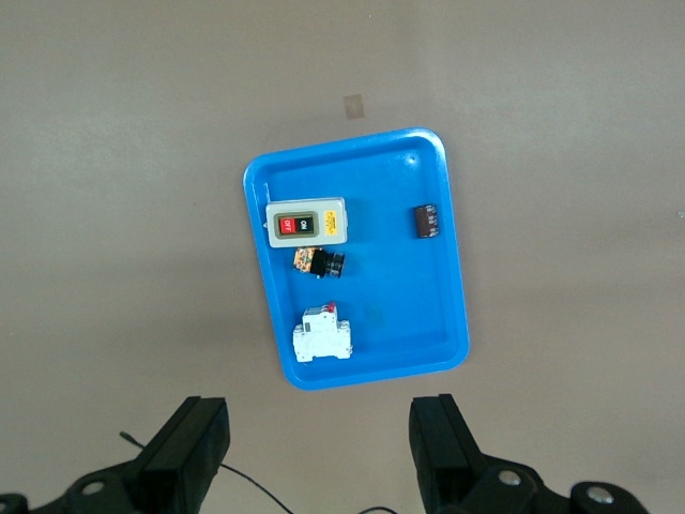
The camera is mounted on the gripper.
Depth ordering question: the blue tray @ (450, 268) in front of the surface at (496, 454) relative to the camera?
Yes.
